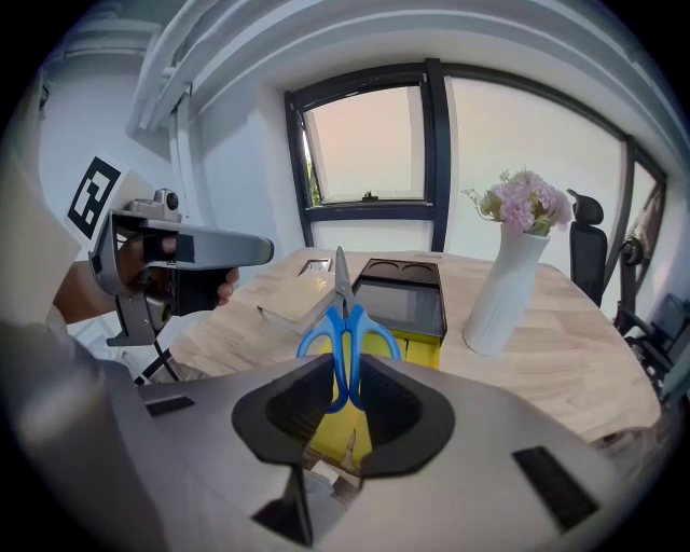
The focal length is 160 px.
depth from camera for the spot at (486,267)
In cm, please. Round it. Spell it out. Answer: fifty-two centimetres
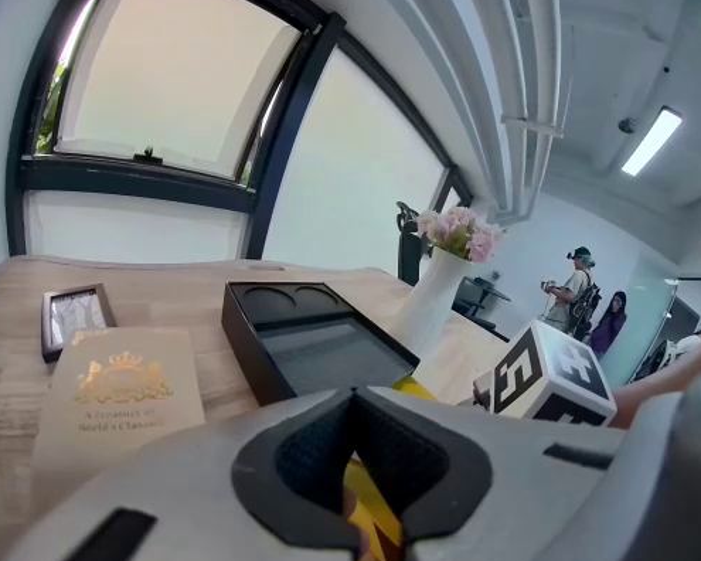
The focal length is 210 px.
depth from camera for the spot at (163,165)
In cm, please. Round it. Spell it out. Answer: sixty-two centimetres
